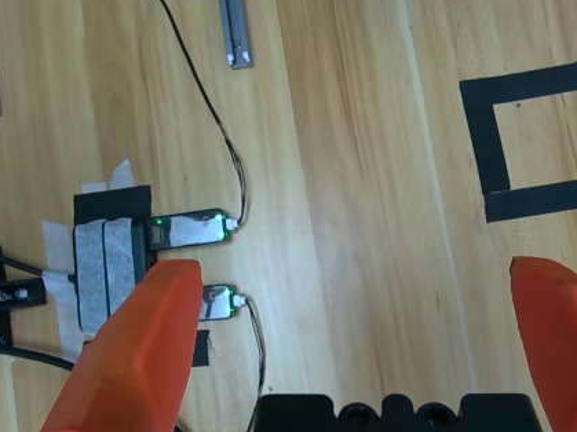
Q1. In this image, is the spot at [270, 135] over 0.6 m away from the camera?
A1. No

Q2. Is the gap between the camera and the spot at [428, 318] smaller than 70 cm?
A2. Yes

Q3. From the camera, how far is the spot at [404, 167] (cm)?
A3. Somewhere near 37.3 cm.

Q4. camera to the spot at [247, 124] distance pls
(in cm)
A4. I'd estimate 39.1 cm.

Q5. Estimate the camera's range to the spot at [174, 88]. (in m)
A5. Its depth is about 0.401 m.

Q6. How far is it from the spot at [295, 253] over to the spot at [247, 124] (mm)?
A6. Looks like 98 mm.

